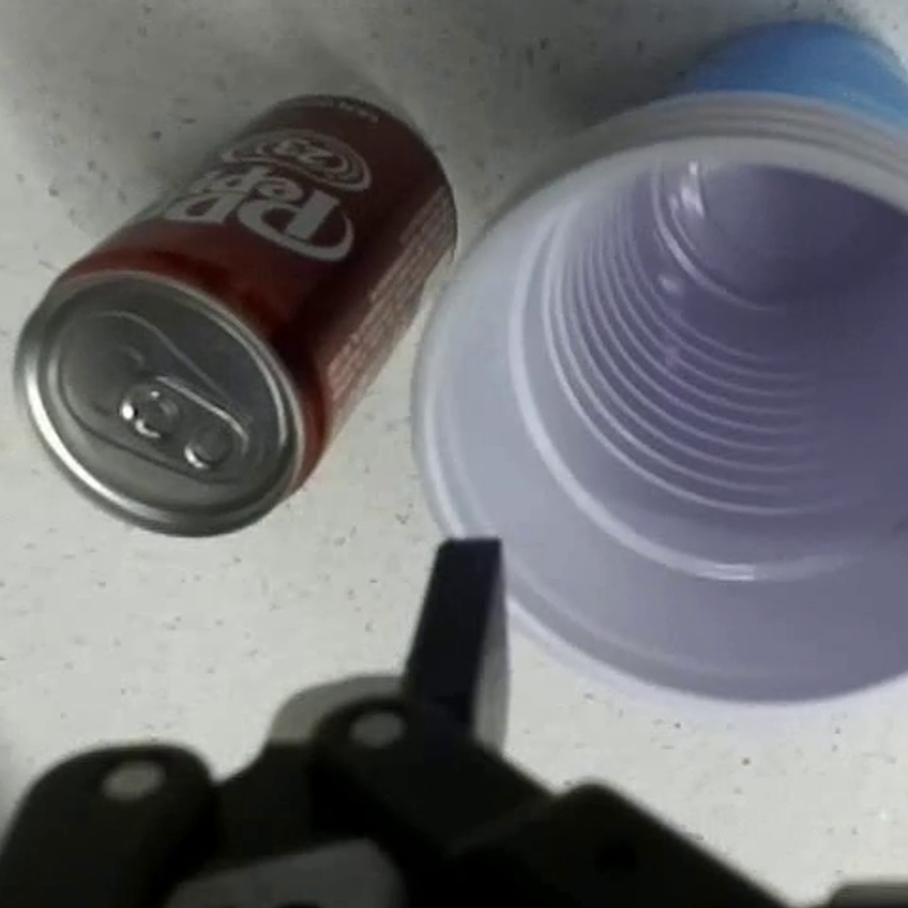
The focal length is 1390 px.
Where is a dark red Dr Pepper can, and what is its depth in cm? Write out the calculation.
Position in the image: (282, 277)
Endpoints: (161, 203), (336, 422)
Size in the image = √((336 − 161)² + (422 − 203)²) = 280 px
Real size ≈ 5.4 cm
Depth = focal length × real size ÷ size in the image = 1390 × 5.4 ÷ 280 = 26.8 cm
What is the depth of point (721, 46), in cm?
30.4
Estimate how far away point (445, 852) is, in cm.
9.6
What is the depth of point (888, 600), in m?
0.22
